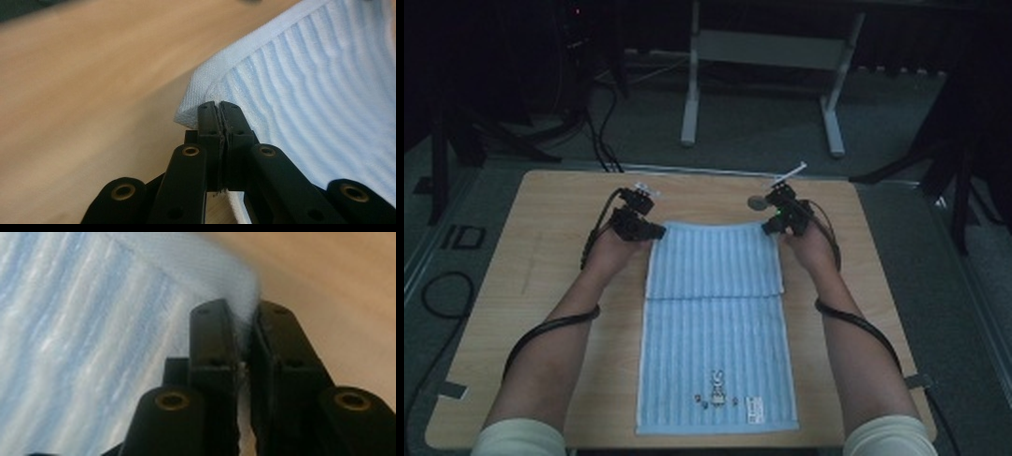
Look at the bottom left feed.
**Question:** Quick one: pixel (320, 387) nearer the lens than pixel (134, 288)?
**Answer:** Yep.

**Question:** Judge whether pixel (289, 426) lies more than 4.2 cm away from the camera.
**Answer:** Yep.

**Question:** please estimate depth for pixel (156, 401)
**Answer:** About 7.4 cm from the camera.

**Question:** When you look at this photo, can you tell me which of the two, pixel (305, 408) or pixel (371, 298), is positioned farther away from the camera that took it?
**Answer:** I'd go with pixel (371, 298).

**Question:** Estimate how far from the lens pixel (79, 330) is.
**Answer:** Estimated at 17.4 cm.

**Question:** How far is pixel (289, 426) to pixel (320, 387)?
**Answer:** roughly 0.9 cm

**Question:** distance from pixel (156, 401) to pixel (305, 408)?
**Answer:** Roughly 2.8 cm in a straight line.

